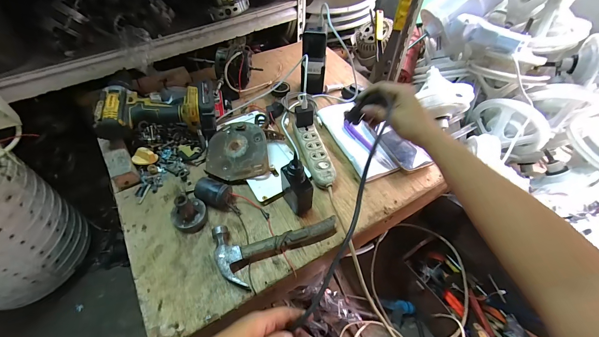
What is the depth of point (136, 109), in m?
0.519
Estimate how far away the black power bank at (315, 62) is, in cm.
64.5
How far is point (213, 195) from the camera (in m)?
0.473
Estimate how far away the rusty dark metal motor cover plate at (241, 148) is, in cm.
54.3
